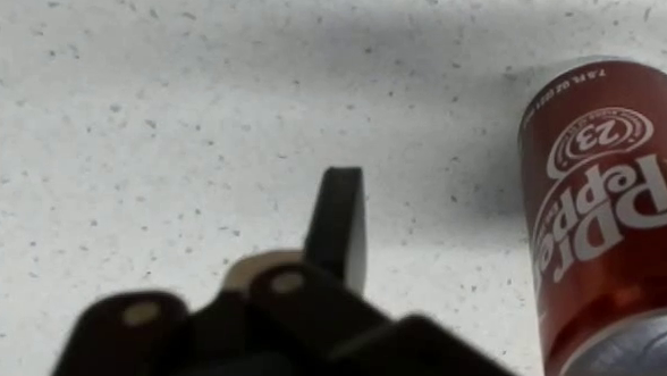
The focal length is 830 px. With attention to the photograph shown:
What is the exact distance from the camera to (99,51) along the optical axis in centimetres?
26.5

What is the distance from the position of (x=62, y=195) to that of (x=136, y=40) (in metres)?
0.072

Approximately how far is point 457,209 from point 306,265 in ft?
0.577

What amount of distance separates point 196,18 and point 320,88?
0.043 metres

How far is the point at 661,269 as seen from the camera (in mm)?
174

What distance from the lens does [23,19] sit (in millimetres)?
261

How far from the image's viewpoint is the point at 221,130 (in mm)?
278

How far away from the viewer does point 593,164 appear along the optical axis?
20.8 centimetres

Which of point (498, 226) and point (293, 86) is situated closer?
point (293, 86)

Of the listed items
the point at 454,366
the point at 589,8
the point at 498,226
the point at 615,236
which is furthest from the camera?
the point at 498,226

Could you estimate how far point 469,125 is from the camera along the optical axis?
0.267 metres

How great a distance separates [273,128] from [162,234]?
0.210 feet

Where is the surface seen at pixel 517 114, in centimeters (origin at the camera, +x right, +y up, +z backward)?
(6.0, 2.4, -26.2)

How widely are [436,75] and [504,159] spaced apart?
40 millimetres

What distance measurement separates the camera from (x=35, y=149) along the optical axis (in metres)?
0.292

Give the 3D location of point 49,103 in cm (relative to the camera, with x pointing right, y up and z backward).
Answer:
(-9.1, 2.8, -27.9)

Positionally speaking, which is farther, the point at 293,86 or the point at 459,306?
the point at 459,306

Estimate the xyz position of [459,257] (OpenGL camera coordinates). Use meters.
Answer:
(0.046, -0.025, -0.303)

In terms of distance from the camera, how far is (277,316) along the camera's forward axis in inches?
4.26

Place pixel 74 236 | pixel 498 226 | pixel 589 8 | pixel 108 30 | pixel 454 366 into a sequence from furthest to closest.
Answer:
pixel 74 236, pixel 498 226, pixel 108 30, pixel 589 8, pixel 454 366

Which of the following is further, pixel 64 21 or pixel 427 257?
pixel 427 257

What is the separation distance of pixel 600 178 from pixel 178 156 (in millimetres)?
146

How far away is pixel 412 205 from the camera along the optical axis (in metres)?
0.290
